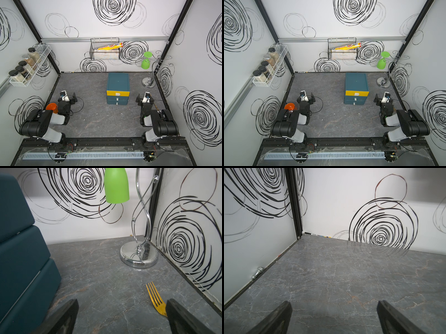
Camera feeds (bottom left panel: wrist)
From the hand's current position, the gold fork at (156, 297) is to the right.
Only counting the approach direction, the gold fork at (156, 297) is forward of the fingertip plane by 3.6 in.
